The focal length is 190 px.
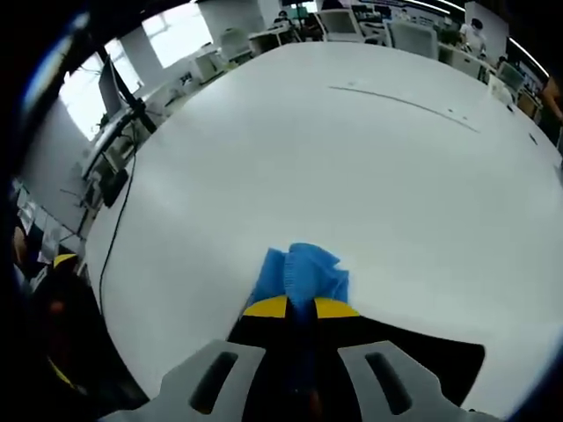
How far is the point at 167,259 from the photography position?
0.572 feet

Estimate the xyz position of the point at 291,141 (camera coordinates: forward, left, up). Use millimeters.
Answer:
(220, 2, 91)

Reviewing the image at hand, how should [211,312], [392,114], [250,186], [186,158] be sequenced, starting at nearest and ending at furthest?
1. [211,312]
2. [250,186]
3. [392,114]
4. [186,158]

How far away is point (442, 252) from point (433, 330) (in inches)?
2.68

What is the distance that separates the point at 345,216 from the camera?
15.9 centimetres

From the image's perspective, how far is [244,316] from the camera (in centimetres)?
7.9

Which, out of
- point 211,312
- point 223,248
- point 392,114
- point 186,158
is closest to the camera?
point 211,312

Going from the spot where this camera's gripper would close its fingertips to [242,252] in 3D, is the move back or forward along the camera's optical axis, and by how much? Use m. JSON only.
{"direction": "forward", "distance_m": 0.034}

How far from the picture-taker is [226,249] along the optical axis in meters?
0.17

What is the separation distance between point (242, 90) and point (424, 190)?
43.0cm

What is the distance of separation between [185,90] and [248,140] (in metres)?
4.64

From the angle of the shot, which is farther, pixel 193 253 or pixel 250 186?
pixel 250 186

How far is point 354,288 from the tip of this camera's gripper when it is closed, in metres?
0.04

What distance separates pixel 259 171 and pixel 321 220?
0.306 ft

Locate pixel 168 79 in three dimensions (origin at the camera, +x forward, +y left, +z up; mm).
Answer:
(2723, 2932, 3192)

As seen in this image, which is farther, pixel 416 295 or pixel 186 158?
pixel 186 158

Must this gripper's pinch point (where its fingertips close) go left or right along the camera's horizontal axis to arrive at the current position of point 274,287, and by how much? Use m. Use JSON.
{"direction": "left", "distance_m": 0.024}

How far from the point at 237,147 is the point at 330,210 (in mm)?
160

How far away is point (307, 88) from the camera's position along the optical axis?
0.976 ft

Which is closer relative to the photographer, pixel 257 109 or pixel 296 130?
pixel 296 130

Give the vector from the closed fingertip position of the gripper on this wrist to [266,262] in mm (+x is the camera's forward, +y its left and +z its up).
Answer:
(5, 31, 20)

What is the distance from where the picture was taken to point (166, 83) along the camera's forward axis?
2.77 m

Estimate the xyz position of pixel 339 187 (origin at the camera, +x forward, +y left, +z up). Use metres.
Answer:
(0.174, -0.045, 0.026)

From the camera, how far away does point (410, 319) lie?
0.345 ft

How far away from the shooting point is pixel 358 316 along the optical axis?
0.259 feet

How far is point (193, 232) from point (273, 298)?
13.3 centimetres

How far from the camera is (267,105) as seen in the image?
28.5 cm
